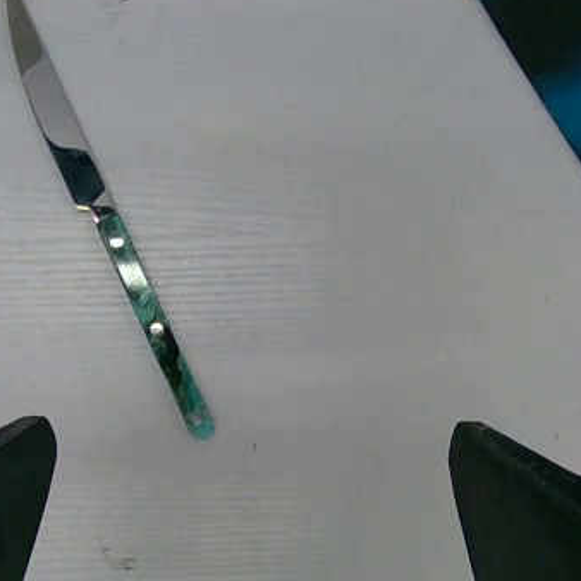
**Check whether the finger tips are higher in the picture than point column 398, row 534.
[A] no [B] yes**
[B]

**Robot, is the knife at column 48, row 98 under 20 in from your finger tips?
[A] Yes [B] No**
[A]

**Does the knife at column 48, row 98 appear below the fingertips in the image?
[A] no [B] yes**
[A]

